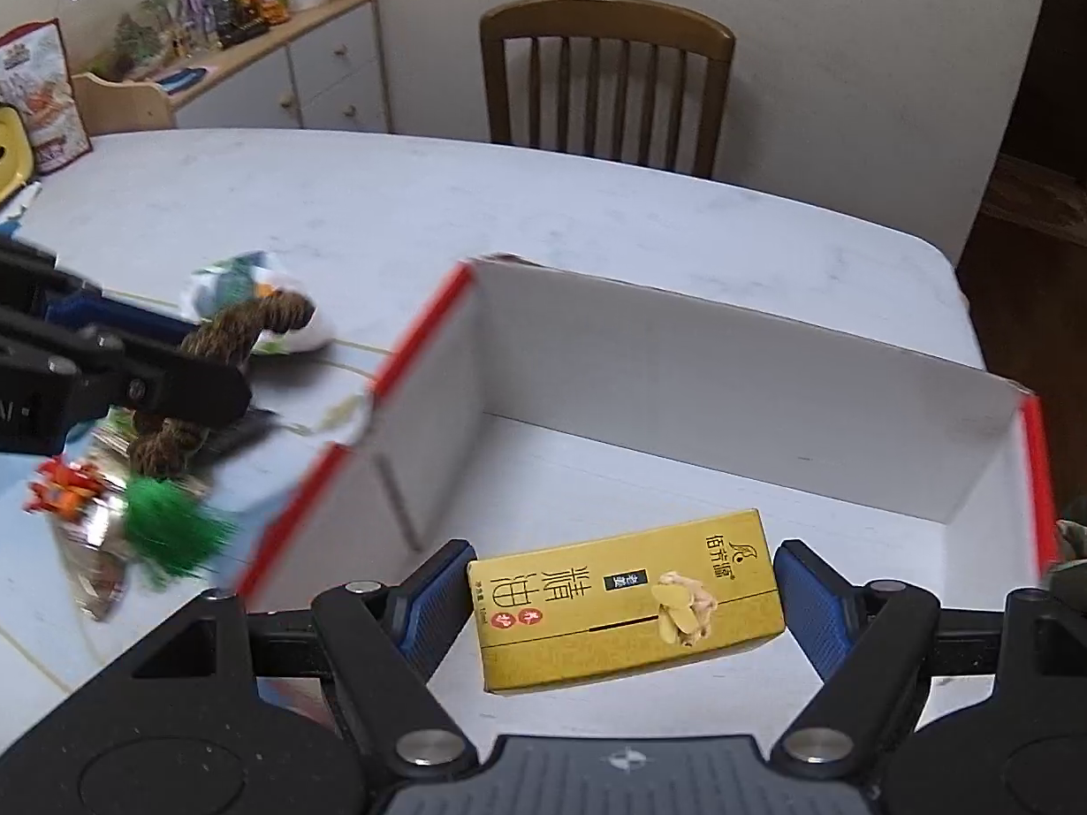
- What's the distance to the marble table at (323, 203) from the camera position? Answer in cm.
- 54.8 cm
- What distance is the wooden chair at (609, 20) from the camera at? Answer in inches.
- 39.3 in
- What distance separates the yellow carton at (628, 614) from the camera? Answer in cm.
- 12.7 cm
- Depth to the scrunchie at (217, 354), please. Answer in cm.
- 15.9 cm
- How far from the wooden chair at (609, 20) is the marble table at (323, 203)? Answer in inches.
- 27.2 in
